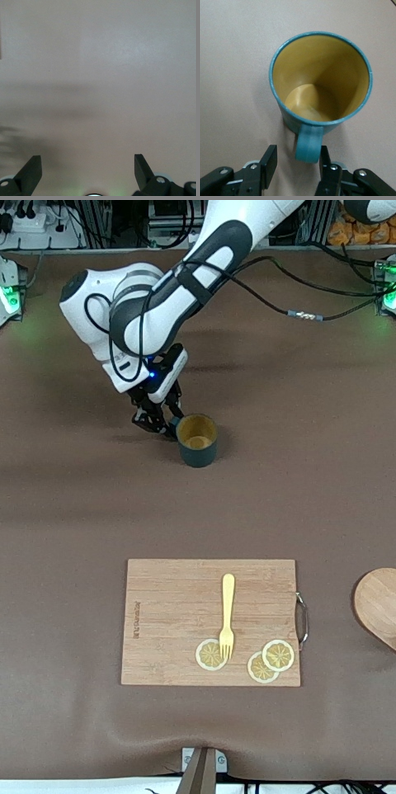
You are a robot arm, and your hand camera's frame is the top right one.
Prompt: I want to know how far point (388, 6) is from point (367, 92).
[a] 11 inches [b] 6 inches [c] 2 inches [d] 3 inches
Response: [a]

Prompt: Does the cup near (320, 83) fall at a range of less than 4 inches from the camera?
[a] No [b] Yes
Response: [a]

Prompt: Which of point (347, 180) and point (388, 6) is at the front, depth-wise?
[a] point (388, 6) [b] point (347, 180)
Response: [b]

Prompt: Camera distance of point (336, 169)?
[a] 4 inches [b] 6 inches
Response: [a]

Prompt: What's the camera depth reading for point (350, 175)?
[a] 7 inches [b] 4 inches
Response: [b]

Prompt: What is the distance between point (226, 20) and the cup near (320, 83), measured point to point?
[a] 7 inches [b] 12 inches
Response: [a]

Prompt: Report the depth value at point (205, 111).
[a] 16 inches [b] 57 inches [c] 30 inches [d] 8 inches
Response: [d]

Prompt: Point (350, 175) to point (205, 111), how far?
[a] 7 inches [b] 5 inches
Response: [a]

